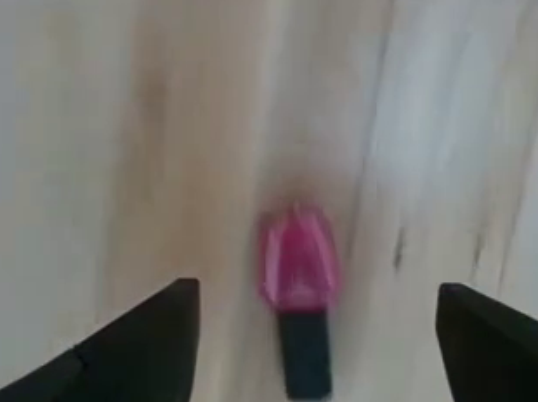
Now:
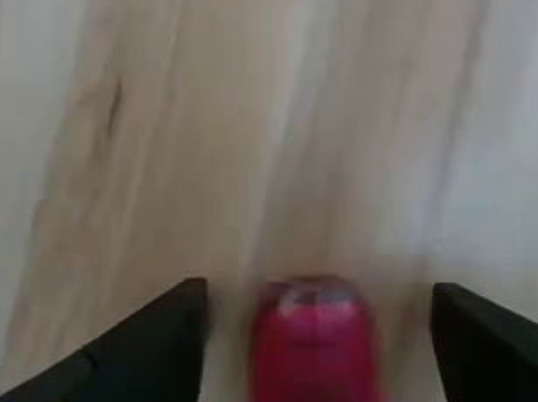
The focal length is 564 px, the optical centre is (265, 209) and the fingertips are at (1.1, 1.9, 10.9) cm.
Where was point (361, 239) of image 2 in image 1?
[322, 165]
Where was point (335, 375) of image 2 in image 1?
[311, 261]
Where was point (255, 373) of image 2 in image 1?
[264, 264]
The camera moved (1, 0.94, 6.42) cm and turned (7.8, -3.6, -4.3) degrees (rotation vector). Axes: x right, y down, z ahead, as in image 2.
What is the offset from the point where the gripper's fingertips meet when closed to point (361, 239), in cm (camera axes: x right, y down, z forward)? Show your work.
Match in image 1: (322, 165)
Lens distortion: small
Corrected for the turn = (322, 165) rotated by (-7.8, 3.6, 4.3) degrees = (358, 248)
Shift in y = 248 - 239 = 9 px, too small to triangulate
Depth by eye ≈ 11.6 cm
Right of the camera = (x - centre x) × depth / focal length = (361 - 265) × 11.6 / 564 = 2.0 cm
Down from the camera = (y - centre y) × depth / focal length = (239 - 209) × 11.6 / 564 = 0.6 cm
From the fingertips = (right, down, depth) - fingertips = (2.0, 0.6, 11.6) - (1.1, 1.9, 10.9) = (0.9, -1.3, 0.7) cm
Would closing now pinch that exact spot? maybe
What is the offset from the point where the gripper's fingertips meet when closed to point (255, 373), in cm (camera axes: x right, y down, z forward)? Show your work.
Match in image 1: (264, 264)
Lens distortion: small
Corrected for the turn = (264, 264) rotated by (-7.8, 3.6, 4.3) degrees = (293, 344)
Shift in x = 293 - 255 = 38 px
Pixels from centre = 293 - 265 = 28 px
Depth = (focal length × move right - pixels from centre × move ahead) / shift = (564 × 1 - 28 × 6.42) / 38 = (564 - 179.76) / 38 = 384.24 / 38 = 10.1 cm
Right of the camera = (x - centre x) × depth / focal length = (255 - 265) × 10.1 / 564 = -0.2 cm
Down from the camera = (y - centre y) × depth / focal length = (373 - 209) × 10.1 / 564 = 2.9 cm
From the fingertips = (right, down, depth) - fingertips = (-0.2, 2.9, 10.1) - (1.1, 1.9, 10.9) = (-1.3, 1.0, -0.8) cm
Would closing now pinch that exact spot? yes
